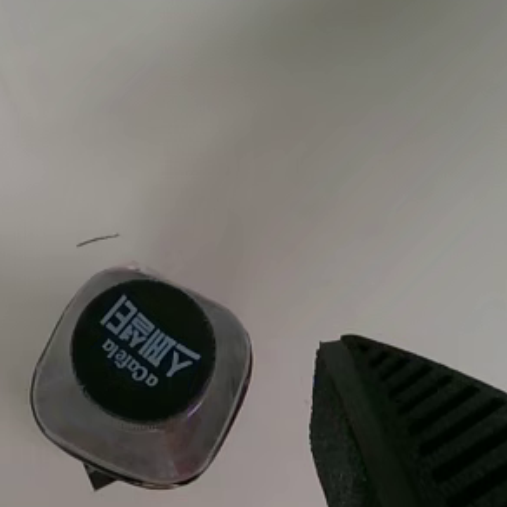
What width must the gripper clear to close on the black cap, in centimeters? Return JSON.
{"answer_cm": 3.8}

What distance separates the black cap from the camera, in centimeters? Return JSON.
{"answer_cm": 18.3}

